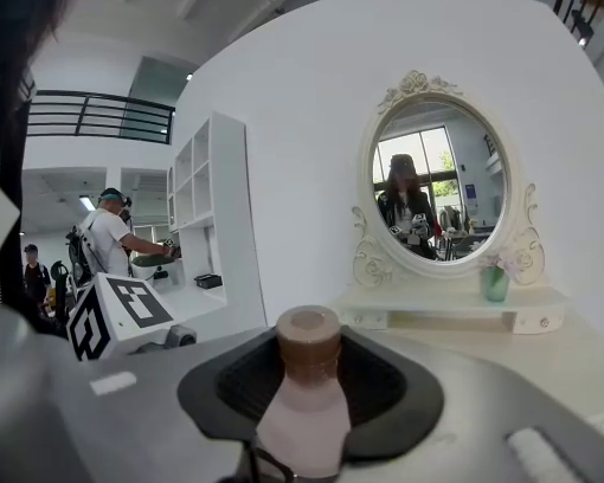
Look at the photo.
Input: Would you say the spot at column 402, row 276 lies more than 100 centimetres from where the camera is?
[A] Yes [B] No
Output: B
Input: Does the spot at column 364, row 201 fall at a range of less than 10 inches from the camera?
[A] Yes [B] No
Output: B
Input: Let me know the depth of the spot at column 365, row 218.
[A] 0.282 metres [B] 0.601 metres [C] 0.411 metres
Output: B
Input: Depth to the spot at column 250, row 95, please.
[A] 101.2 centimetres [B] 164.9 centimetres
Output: A
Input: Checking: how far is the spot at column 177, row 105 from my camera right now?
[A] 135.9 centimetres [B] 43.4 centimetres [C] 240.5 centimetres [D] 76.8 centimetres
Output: C
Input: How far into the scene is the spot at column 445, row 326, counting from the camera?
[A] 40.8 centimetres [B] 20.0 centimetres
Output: A
